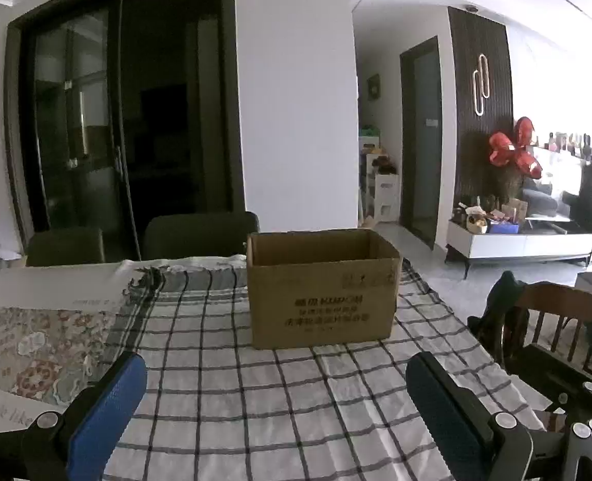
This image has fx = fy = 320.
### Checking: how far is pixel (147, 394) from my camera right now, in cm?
37.4

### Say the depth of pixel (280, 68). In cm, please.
139.8

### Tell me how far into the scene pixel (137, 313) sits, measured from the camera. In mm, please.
583

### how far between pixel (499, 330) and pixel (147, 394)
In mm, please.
653

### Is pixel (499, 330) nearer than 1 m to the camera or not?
yep

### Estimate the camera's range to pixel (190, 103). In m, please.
1.594

